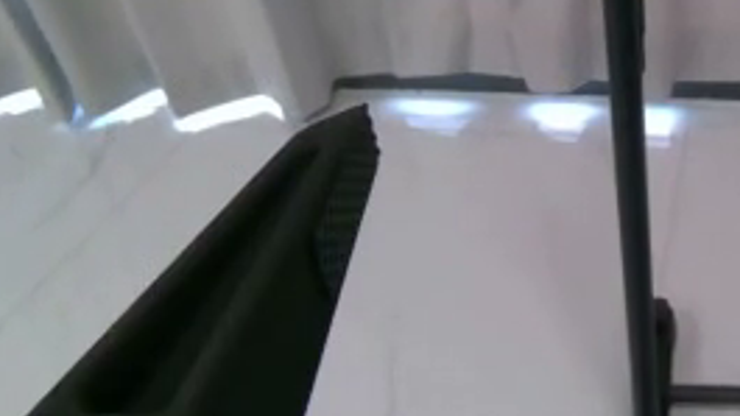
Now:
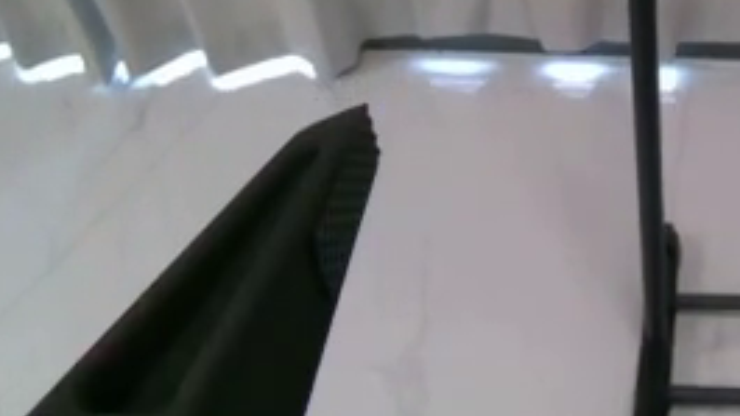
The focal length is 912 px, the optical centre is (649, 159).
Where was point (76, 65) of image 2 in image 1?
[35, 100]
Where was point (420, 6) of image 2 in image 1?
[396, 43]
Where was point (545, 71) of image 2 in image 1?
[531, 112]
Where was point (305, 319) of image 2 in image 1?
on the gripper
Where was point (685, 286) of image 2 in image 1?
[680, 374]
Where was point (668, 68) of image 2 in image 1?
[661, 105]
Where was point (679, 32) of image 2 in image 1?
[675, 69]
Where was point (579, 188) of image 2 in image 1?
[565, 250]
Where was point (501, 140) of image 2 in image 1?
[482, 193]
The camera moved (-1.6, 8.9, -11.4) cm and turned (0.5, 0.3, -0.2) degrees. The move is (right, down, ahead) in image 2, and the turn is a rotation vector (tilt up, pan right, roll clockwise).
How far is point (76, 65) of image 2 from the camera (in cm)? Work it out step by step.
Same point in image 1: (35, 100)
Lens distortion: too large to triangulate
Depth: about 159.4 cm
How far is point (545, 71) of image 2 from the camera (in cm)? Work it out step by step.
Same point in image 1: (531, 112)
Lens distortion: small
With the camera's turn undone = (531, 112) rotated by (-0.5, -0.3, 0.2) degrees = (526, 120)
Parallax in y = 120 - 71 = 49 px
Pixels from centre = 120 - 159 = -39 px
Depth = (focal length * move down - pixels from centre * move ahead) / parallax = (912 * 8.9 - (-39) * (-11.4)) / 49 = (8116.8 - 444.6) / 49 = 7672.2 / 49 = 156.6 cm
